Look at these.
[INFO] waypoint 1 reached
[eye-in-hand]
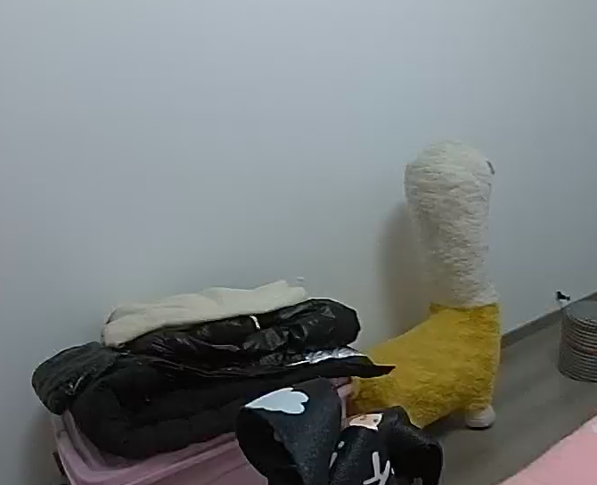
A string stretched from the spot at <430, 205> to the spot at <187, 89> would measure 77 centimetres.
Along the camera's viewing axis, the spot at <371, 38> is 177 centimetres out.
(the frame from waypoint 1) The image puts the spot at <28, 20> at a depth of 127 centimetres.
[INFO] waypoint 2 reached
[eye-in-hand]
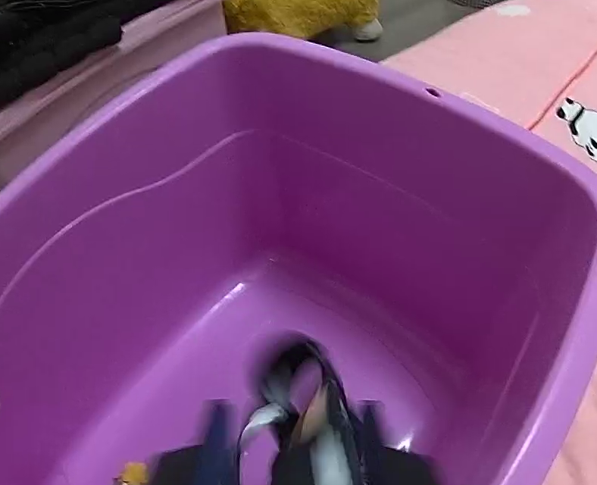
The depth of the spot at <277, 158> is 31 centimetres.
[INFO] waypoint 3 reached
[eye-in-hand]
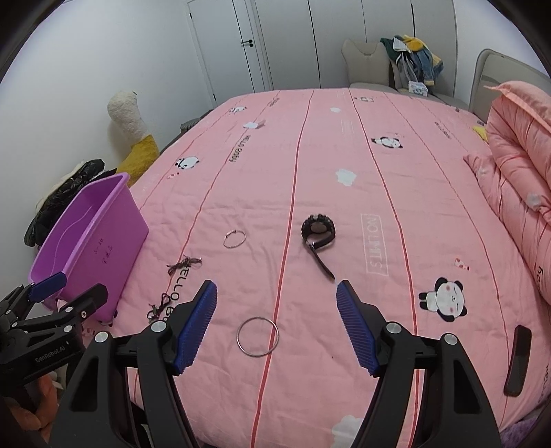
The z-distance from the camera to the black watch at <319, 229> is 43 centimetres.
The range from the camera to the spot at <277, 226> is 47 centimetres.
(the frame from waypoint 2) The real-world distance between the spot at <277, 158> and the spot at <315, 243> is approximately 7 centimetres.
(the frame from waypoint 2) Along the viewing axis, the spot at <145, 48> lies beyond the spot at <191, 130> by 60 centimetres.
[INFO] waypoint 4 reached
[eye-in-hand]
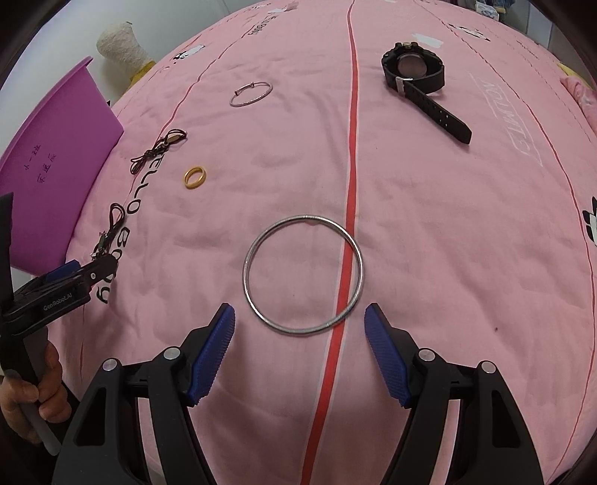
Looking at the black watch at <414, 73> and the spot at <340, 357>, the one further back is the black watch at <414, 73>.
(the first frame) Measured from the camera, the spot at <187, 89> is 150 centimetres away.
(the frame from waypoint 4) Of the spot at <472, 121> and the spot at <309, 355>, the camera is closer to the spot at <309, 355>.
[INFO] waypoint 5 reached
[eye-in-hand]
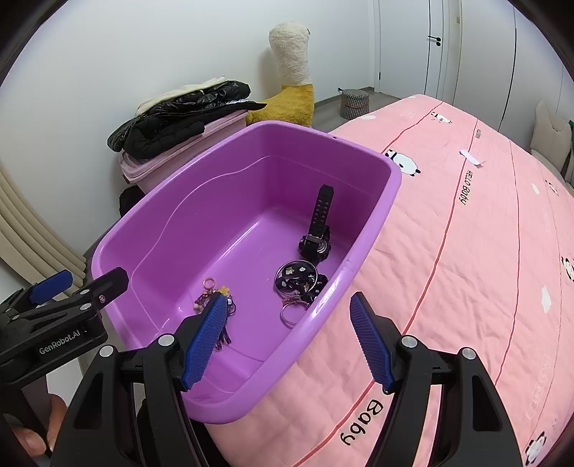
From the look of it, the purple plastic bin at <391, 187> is 22 centimetres from the camera.
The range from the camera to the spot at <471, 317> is 29 centimetres.
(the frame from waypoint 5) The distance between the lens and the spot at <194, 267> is 36 centimetres.
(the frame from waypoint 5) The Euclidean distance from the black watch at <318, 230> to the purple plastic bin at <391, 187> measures 14 centimetres.
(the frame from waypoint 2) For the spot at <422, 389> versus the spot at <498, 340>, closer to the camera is the spot at <498, 340>.
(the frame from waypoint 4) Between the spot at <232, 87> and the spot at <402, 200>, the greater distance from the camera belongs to the spot at <232, 87>.
